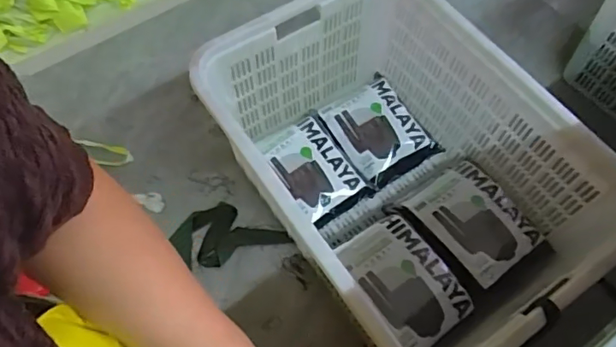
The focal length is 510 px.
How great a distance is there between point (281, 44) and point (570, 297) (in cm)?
78.5

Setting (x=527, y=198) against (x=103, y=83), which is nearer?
(x=527, y=198)

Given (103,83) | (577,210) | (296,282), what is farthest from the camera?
(103,83)

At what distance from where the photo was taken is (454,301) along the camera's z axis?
3.521ft

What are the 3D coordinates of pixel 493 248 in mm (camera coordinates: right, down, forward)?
(425, 172, 1173)

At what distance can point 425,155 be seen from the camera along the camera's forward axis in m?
1.362

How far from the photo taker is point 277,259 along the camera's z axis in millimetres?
1266

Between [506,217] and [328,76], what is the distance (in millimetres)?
580

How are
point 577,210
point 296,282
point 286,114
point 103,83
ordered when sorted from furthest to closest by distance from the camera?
point 103,83 → point 286,114 → point 296,282 → point 577,210

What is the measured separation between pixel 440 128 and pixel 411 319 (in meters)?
0.507

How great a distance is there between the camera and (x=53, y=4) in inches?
57.69

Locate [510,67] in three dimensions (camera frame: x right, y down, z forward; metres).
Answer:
(0.431, -0.225, 1.088)

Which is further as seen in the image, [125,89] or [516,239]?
[125,89]

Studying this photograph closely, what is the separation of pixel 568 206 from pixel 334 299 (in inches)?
22.01

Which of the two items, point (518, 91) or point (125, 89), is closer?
point (518, 91)

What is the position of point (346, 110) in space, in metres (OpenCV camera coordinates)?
(0.106, -0.171, 1.381)

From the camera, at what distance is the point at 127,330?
1.055ft

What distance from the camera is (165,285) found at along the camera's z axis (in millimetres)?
321

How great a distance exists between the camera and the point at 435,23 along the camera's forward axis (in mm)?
1189

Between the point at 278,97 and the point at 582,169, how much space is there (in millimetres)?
718

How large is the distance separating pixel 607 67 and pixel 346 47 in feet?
2.360

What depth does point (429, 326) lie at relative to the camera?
3.669 ft

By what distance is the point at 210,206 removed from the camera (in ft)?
4.360
